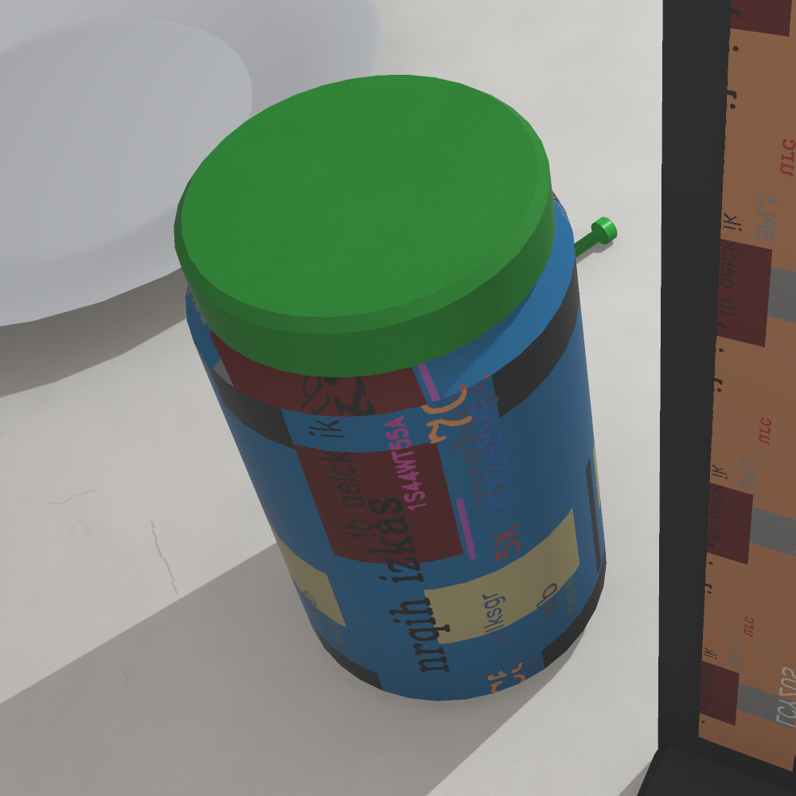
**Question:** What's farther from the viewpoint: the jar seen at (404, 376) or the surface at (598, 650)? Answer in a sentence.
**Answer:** Of the jar seen at (404, 376) and the surface at (598, 650), the more remote from the camera is the surface at (598, 650).

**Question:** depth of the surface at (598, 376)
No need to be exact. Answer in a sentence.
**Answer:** The z-distance from the camera to the surface at (598, 376) is 38 cm.

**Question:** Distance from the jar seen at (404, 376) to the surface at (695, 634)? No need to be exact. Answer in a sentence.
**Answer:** The 3D distance between the surface at (695, 634) and the jar seen at (404, 376) comes to 8 cm.

